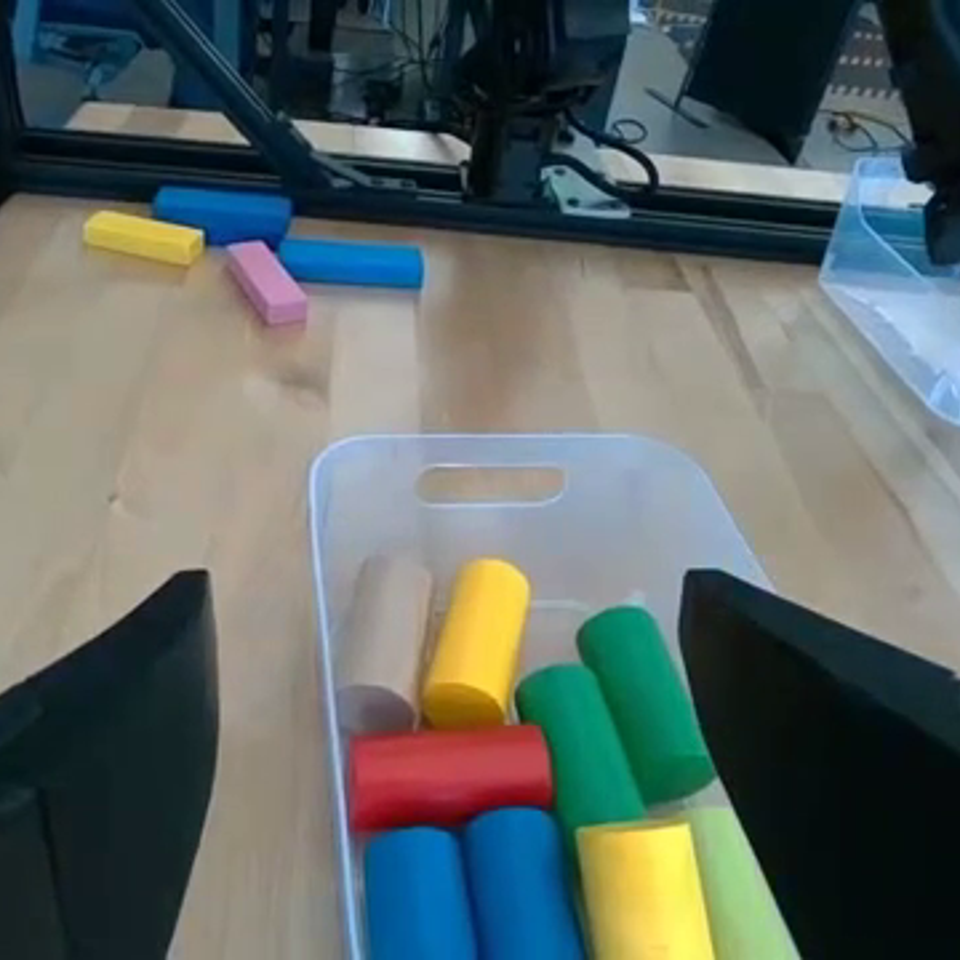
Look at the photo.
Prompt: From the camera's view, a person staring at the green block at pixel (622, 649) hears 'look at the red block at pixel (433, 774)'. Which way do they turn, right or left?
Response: left

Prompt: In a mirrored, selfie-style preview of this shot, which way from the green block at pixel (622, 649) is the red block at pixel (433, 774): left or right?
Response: right

